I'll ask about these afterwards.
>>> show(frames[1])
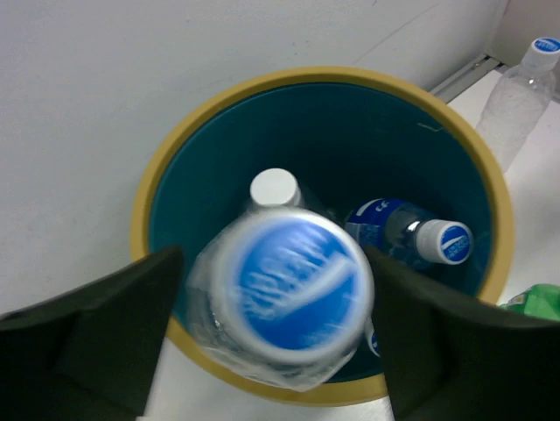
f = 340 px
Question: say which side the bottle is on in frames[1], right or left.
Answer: right

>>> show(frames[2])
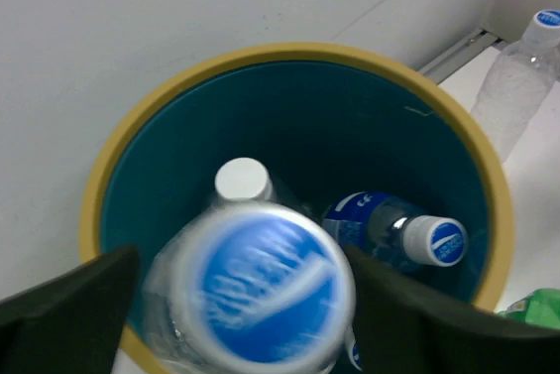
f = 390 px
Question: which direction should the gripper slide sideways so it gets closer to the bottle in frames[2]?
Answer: right

